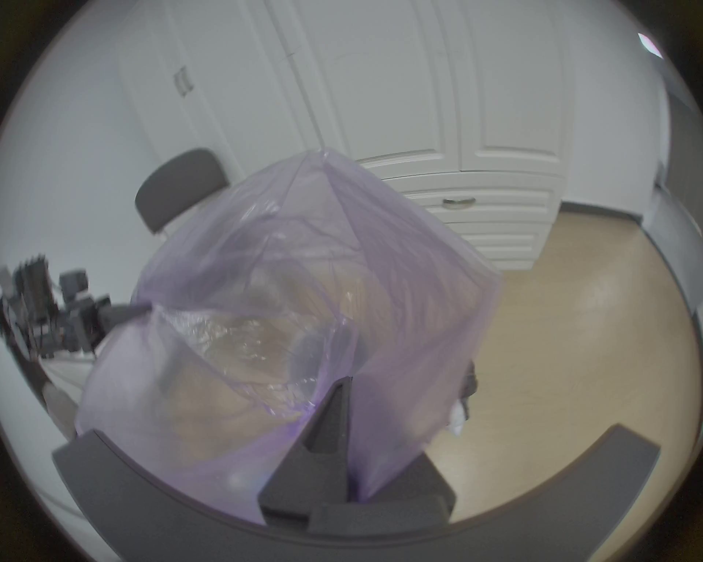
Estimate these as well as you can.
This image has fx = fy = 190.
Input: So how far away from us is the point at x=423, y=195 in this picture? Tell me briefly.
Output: 564 mm.
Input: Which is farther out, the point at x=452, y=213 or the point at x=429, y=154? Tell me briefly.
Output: The point at x=452, y=213, I'd say.
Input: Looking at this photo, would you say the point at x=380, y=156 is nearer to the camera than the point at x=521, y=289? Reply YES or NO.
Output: YES.
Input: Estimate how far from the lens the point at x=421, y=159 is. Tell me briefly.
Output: Approximately 479 mm.
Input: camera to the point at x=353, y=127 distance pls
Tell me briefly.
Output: Roughly 447 mm from the viewpoint.
